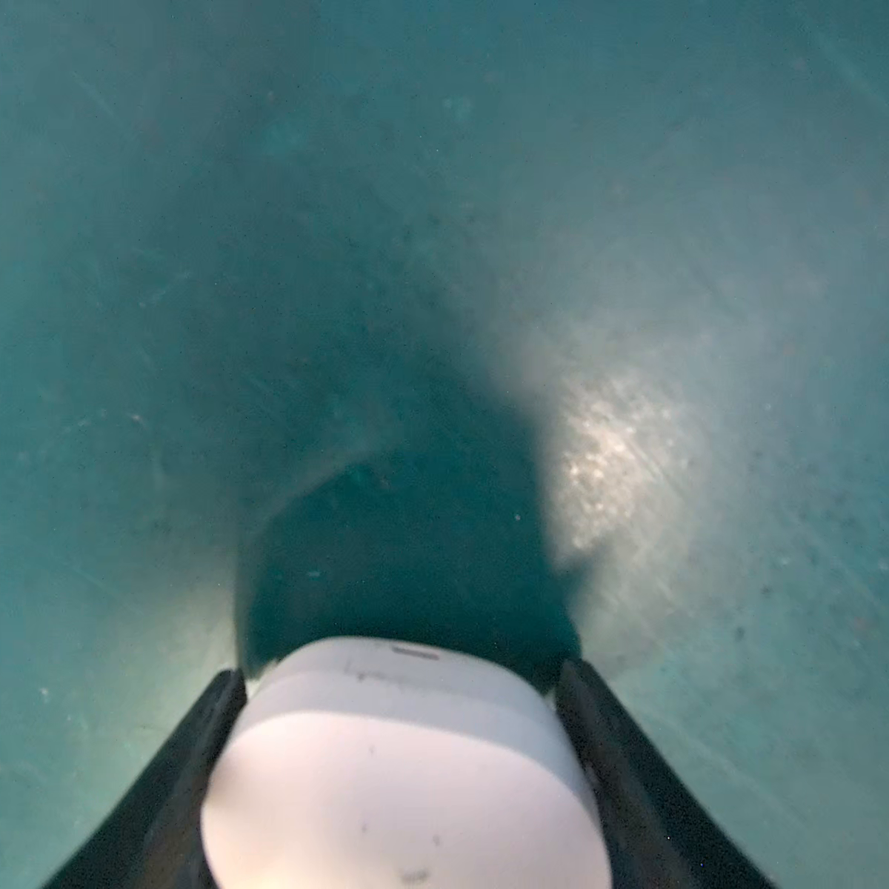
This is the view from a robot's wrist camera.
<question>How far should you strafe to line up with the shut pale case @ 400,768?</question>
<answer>right: 0.3 cm</answer>
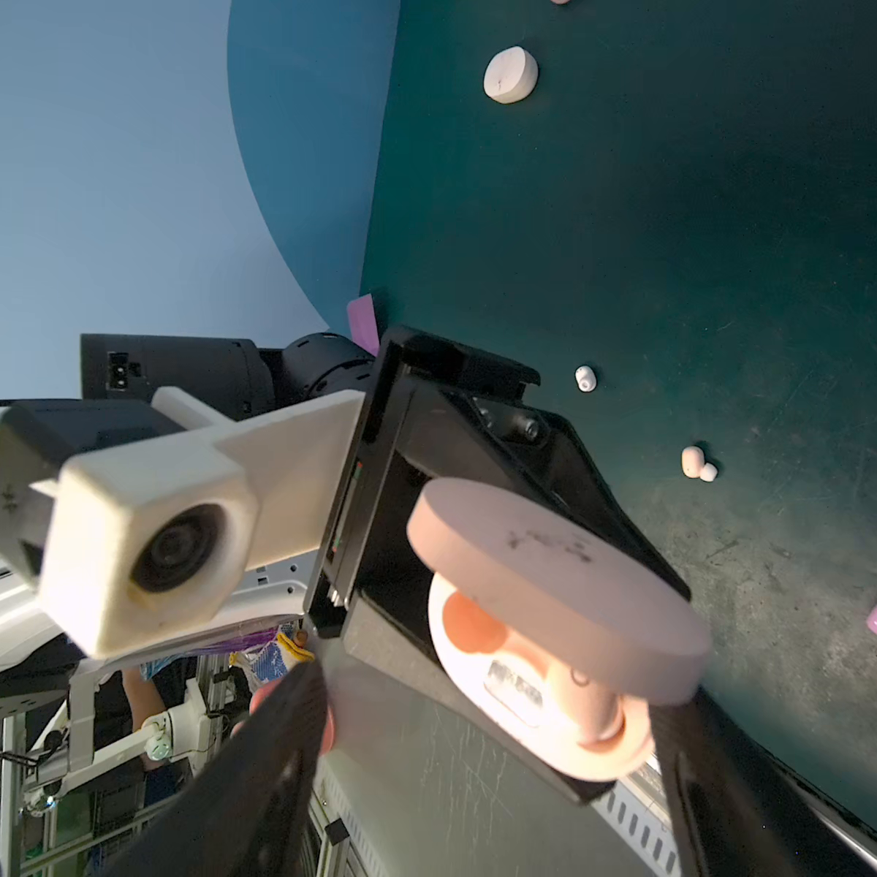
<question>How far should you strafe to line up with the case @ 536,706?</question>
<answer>right: 1.2 cm</answer>
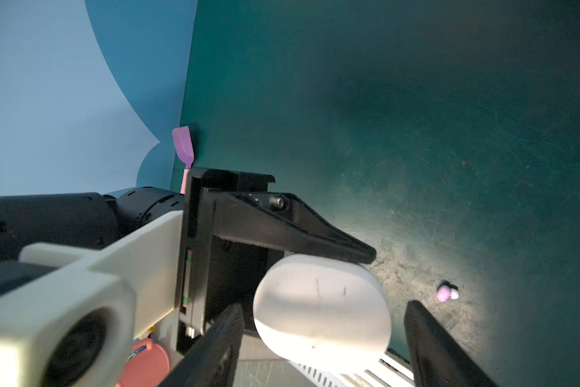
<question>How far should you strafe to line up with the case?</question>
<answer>right: 0.3 cm</answer>
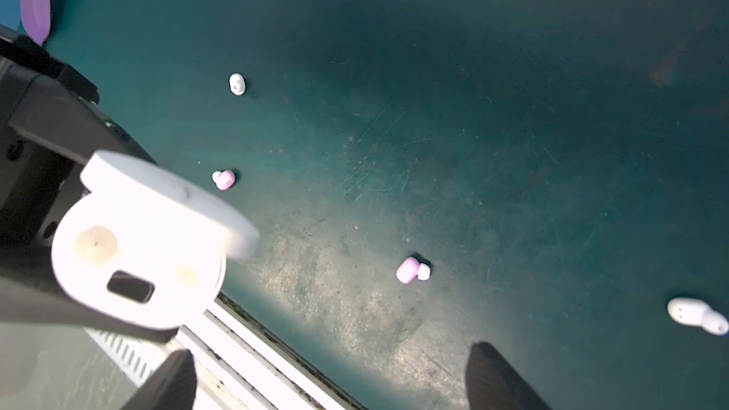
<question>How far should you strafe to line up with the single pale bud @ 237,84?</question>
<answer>left: 8.4 cm</answer>
